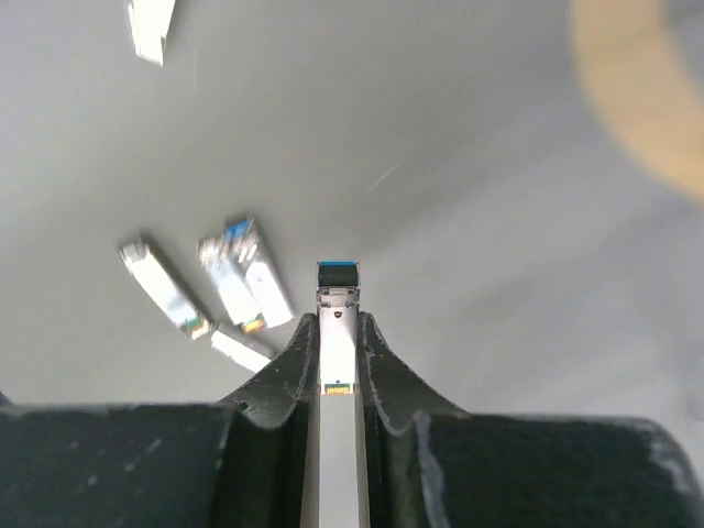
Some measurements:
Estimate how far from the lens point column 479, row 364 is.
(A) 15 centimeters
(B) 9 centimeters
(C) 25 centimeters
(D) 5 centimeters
(C) 25 centimeters
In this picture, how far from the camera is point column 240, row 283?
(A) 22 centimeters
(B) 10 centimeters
(A) 22 centimeters
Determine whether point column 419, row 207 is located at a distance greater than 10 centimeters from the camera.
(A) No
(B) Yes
(B) Yes
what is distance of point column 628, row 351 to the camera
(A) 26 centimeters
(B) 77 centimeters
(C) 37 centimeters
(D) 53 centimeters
(A) 26 centimeters
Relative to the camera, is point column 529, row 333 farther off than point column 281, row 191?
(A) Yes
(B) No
(A) Yes
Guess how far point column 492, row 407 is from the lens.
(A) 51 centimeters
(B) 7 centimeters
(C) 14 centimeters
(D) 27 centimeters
(D) 27 centimeters
